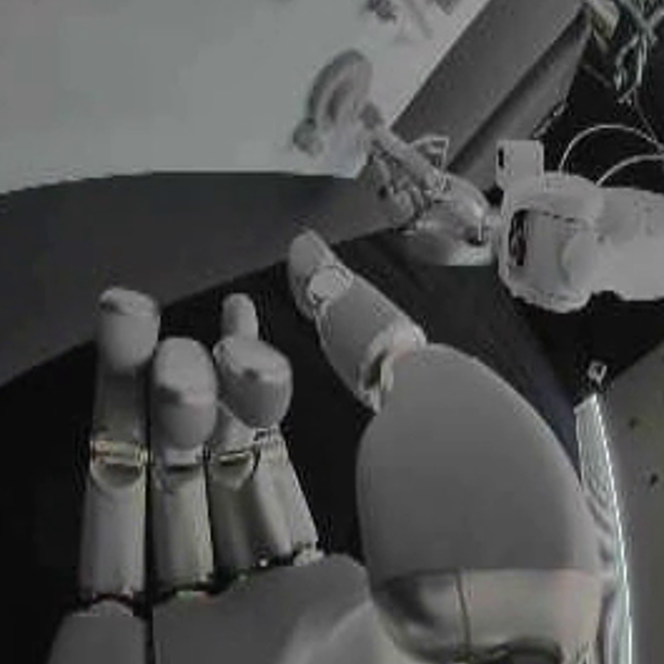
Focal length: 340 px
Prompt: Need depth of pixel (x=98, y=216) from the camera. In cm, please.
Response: ~17.2 cm

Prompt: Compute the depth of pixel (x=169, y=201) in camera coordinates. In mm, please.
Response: ~215 mm

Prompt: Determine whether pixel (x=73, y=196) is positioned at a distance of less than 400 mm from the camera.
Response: yep

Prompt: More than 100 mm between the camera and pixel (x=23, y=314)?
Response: yep

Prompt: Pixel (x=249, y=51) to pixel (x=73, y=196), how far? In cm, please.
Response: ~11.7 cm

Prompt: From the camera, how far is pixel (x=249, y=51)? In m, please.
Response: ~0.168 m

